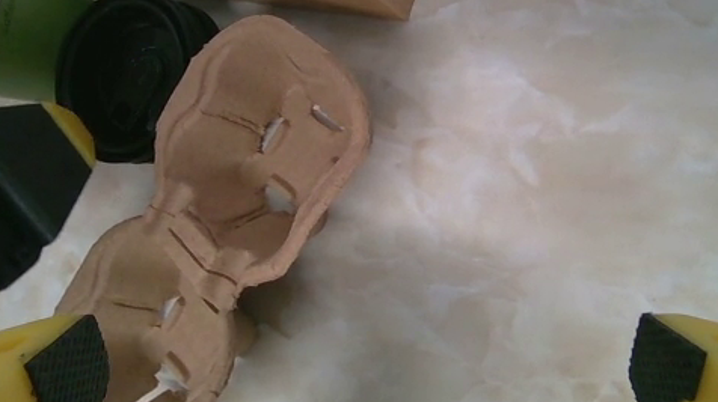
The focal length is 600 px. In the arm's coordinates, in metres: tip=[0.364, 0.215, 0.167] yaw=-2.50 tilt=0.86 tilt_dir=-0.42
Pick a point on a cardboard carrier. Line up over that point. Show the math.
Cardboard carrier: at (254, 160)
Going straight down, the gripper lands at: (569, 309)
Offset right in the picture ≈ -0.150 m
Offset up in the picture ≈ 0.073 m
Picture right, in the arm's axes = (cos(yaw), sin(yaw)) = (cos(-2.50), sin(-2.50)) = (-0.801, -0.598)
Picture up, in the arm's axes = (-sin(yaw), cos(yaw)) = (0.598, -0.801)
Move = offset right * picture right + offset up * picture up = -0.150 * (-0.801, -0.598) + 0.073 * (0.598, -0.801) = (0.164, 0.031) m
Goal = tip + move = (0.364, 0.215) + (0.164, 0.031) = (0.528, 0.246) m
Distance to move = sqrt(0.164^2 + 0.031^2) = 0.167 m
Lined up before moving (within 0.02 m)? 0.167 >= 0.02, so no
